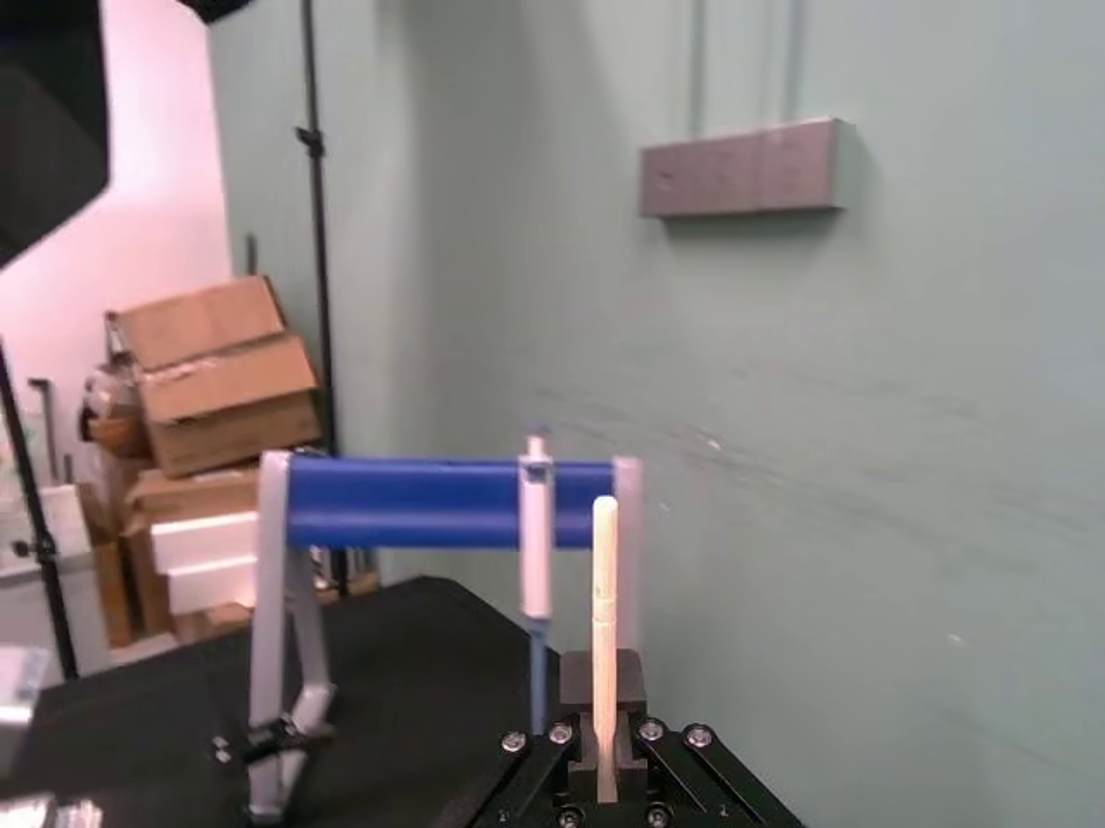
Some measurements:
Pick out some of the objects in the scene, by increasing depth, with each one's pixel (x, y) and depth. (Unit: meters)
- white and blue pen: [536, 466], 0.516 m
- blue roller stand: [304, 501], 0.528 m
- black light stand: [44, 549], 1.000 m
- black softbox light: [54, 121], 1.004 m
- white box: [25, 616], 1.052 m
- white box: [63, 511], 1.282 m
- white box: [176, 545], 1.590 m
- white box: [194, 589], 1.605 m
- cardboard box: [159, 497], 1.614 m
- cardboard box: [223, 382], 1.652 m
- cardboard box: [151, 585], 1.877 m
- cardboard box: [113, 575], 1.962 m

